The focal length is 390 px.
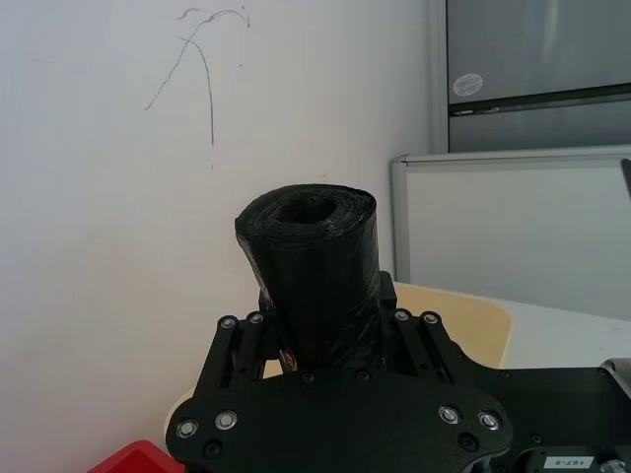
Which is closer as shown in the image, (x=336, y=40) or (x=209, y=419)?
(x=209, y=419)

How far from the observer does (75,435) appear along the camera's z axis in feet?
1.09

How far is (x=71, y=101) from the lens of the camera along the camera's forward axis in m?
0.29

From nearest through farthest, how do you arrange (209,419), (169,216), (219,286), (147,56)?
(209,419) → (147,56) → (169,216) → (219,286)

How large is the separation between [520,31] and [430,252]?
2.193ft

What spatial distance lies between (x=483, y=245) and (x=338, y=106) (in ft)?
1.36

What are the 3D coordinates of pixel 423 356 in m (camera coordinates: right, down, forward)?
(0.039, 0.043, 0.139)

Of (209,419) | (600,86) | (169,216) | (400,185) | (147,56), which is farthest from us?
(600,86)

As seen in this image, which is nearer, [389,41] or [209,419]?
[209,419]

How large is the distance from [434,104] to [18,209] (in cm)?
96.1

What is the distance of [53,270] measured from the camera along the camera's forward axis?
0.981 ft

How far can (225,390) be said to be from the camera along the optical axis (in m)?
0.12

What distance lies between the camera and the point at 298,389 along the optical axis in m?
0.12

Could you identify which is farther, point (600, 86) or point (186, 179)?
point (600, 86)

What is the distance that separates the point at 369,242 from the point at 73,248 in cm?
27.3

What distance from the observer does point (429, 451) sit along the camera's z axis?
0.336 ft

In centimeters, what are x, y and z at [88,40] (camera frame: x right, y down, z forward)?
(-17.0, -14.8, 28.8)

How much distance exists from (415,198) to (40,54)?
0.68m

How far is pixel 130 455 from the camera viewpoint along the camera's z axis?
321mm

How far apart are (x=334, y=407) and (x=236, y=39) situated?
1.291 ft

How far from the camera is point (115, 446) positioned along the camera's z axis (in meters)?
0.36

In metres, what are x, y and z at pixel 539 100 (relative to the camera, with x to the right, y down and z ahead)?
(0.608, -0.373, 1.037)

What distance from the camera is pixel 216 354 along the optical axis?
143mm
